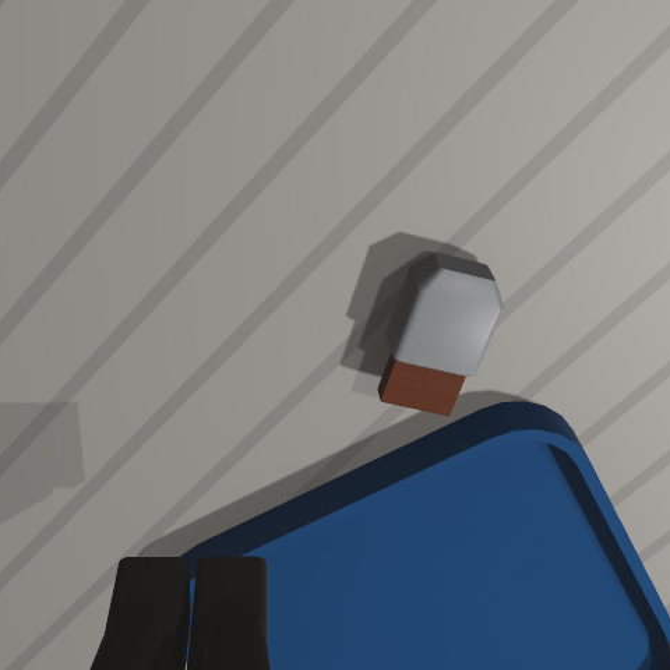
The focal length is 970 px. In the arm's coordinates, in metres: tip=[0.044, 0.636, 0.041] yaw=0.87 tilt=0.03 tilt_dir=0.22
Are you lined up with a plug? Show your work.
Plug: pixel (438, 332)
Going straight down, the gripper lands at: (214, 211)
Error right in the picture ≈ 0.057 m
Error up in the picture ≈ -0.028 m
Picture right, in the arm's axes = (cos(yaw), sin(yaw)) = (cos(0.87), sin(0.87)) = (0.645, 0.764)
Picture up, in the arm's axes = (-sin(yaw), cos(yaw)) = (-0.764, 0.645)
Move = error right · picture right + error up · picture up = 0.057 · (0.645, 0.764) + (-0.028) · (-0.764, 0.645) = (0.058, 0.025) m
Goal = tip + move = (0.044, 0.636) + (0.058, 0.025) = (0.102, 0.661) m
Length of the move = √(0.058² + 0.025²) = 0.063 m
Lined up (within 0.02 m)? 0.063 ≥ 0.02, so no
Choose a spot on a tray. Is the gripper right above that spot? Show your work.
Tray: pixel (458, 560)
Going straight down, the gripper lands at: (214, 211)
Error right in the picture ≈ 0.074 m
Error up in the picture ≈ -0.118 m
Picture right, in the arm's axes = (cos(yaw), sin(yaw)) = (cos(0.87), sin(0.87)) = (0.645, 0.764)
Picture up, in the arm's axes = (-sin(yaw), cos(yaw)) = (-0.764, 0.645)
Move = error right · picture right + error up · picture up = 0.074 · (0.645, 0.764) + (-0.118) · (-0.764, 0.645) = (0.138, -0.020) m
Goal = tip + move = (0.044, 0.636) + (0.138, -0.020) = (0.182, 0.616) m
Length of the move = √(0.138² + (-0.020)²) = 0.139 m
Lined up (within 0.02 m)? 0.139 ≥ 0.02, so no
